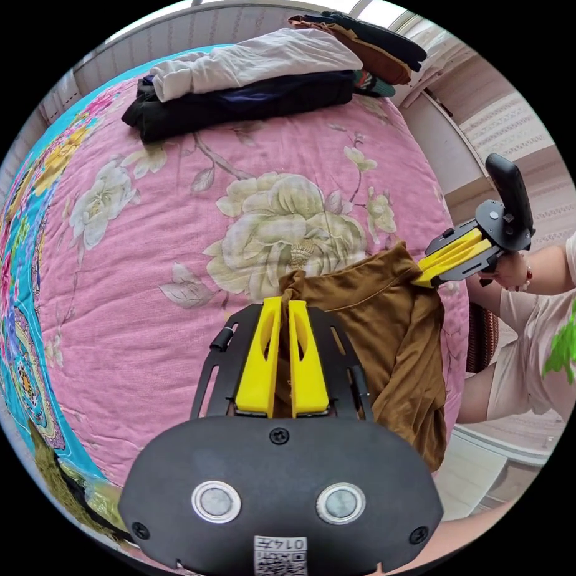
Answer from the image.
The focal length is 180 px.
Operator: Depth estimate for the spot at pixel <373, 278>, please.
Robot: About 207 mm.
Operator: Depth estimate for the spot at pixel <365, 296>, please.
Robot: About 204 mm.
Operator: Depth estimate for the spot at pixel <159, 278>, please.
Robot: About 147 mm.
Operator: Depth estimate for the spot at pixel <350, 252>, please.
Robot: About 207 mm.
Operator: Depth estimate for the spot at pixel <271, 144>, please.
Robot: About 196 mm.
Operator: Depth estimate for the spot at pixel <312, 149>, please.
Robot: About 211 mm.
